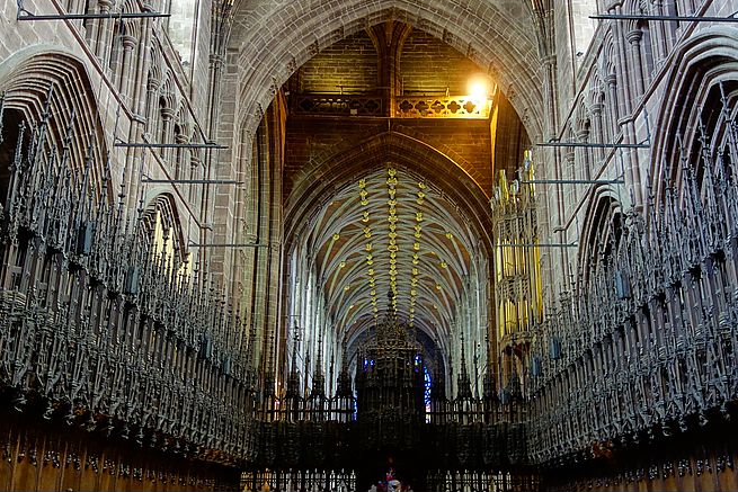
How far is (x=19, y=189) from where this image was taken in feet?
25.5

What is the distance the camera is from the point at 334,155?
26980 millimetres

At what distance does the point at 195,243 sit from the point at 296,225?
10348 mm

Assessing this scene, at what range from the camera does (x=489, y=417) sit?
59.7 feet

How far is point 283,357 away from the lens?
26261mm

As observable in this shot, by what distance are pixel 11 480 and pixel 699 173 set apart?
907cm

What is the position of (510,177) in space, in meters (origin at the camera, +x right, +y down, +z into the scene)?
(4.53, -2.19, 26.10)

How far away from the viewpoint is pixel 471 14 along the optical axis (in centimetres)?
1994

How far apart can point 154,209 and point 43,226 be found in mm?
5672

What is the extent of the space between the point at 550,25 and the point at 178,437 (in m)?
12.1

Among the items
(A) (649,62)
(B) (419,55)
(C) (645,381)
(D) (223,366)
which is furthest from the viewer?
(B) (419,55)

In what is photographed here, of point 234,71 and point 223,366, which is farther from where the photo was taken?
point 234,71

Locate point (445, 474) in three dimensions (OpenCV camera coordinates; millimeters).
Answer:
(1725, 5141, 18488)

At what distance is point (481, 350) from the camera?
102 ft

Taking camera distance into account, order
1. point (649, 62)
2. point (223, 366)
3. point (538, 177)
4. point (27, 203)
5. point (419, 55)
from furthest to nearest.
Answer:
point (419, 55), point (538, 177), point (223, 366), point (649, 62), point (27, 203)

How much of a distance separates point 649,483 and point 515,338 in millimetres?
9224

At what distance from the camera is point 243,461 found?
16446 millimetres

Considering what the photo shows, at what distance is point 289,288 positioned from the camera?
27.5m

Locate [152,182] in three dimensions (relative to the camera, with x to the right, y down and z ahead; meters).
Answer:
(-3.50, -1.02, 13.39)

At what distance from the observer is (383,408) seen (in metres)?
18.4

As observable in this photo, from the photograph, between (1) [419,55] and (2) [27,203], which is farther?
(1) [419,55]

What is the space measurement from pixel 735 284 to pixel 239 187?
43.0 feet

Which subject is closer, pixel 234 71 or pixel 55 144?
pixel 55 144
